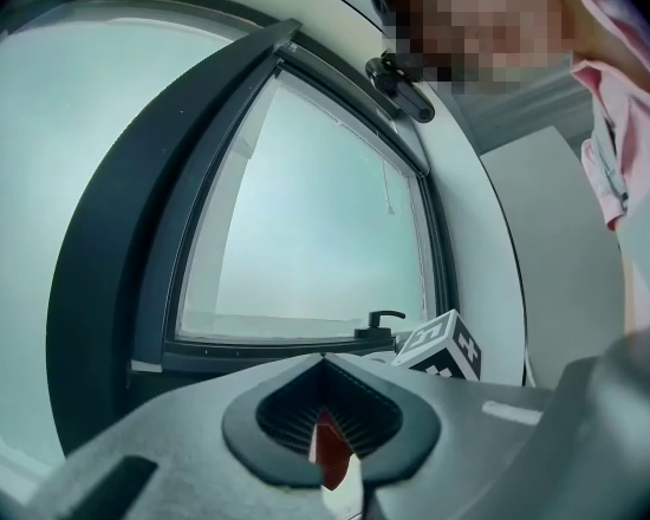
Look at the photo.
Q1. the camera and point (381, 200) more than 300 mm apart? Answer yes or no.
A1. Yes

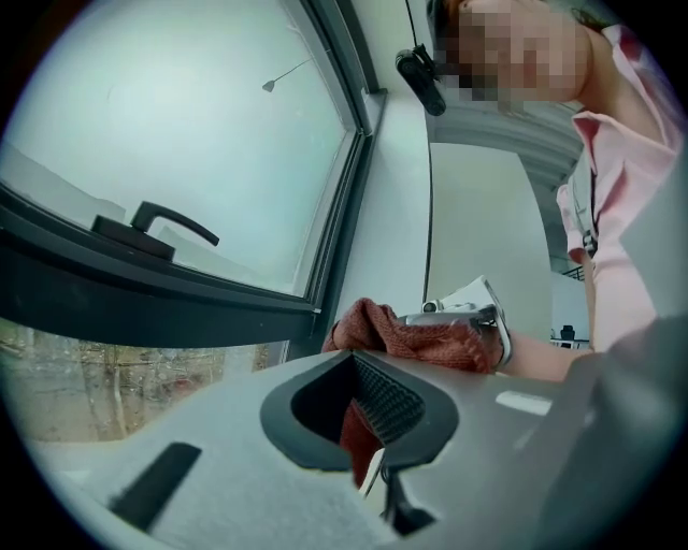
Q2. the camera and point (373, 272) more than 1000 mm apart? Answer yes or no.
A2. No

